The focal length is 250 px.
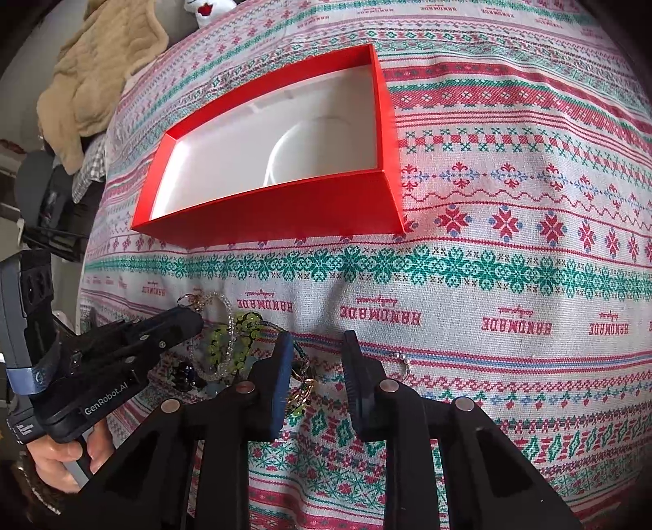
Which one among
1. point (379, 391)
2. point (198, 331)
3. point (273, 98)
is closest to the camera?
point (379, 391)

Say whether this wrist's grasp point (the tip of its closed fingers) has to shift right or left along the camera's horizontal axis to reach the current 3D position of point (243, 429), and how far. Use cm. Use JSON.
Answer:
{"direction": "left", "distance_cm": 2.3}

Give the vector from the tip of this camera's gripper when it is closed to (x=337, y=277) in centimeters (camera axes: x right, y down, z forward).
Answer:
(0.8, -3.5, 0.1)

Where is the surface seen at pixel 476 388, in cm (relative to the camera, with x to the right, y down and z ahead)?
(7.7, 5.6, 9.6)

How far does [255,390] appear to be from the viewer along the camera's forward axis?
2.97 inches

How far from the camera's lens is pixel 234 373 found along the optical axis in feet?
0.466

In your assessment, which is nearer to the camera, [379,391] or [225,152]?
[379,391]

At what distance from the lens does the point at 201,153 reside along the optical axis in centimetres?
16.0

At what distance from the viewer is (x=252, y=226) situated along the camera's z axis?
5.26 inches

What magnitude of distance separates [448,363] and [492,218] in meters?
0.074

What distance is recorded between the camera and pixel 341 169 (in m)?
0.105

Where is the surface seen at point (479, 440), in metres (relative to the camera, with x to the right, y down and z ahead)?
(0.048, 0.049, 0.051)

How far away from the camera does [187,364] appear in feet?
0.545

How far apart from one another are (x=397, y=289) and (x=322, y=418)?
0.083 meters

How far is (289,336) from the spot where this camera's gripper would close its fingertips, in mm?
22

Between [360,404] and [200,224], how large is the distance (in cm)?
12.7

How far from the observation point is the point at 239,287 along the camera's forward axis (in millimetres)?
156

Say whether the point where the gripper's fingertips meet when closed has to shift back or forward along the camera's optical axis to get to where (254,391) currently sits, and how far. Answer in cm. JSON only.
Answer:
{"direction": "back", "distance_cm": 5.4}

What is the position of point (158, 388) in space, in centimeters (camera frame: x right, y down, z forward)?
(-14.4, 10.2, 17.5)

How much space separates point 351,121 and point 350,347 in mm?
106

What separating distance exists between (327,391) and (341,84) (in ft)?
0.563

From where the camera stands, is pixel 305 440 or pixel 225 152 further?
pixel 225 152

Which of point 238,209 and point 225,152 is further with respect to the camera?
point 225,152

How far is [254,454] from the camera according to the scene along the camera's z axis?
0.418ft

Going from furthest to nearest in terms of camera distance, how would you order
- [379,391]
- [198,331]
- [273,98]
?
[198,331] → [273,98] → [379,391]

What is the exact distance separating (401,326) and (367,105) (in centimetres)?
10.9

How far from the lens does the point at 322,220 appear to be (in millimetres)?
119
